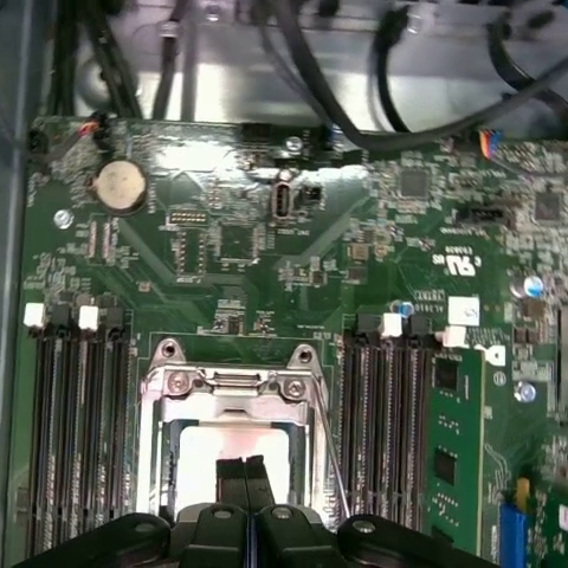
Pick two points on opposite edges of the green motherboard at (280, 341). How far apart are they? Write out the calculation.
Physical size ≈ 22.6 cm
Opposite edges: (16, 341), (559, 343)
Apparent size = √((559 - 16)² + (343 - 341)²) = 543 px
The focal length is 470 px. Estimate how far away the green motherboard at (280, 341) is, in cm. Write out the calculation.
Depth = focal length × physical size / apparent size = 470 × 22.6 / 543 = 19.6 cm
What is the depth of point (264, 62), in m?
0.21
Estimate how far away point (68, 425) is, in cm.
18.6
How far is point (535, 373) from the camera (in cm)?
19.4
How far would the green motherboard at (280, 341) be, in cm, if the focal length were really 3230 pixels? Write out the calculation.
Depth = focal length × physical size / apparent size = 3230 × 22.6 / 543 = 134.4 cm
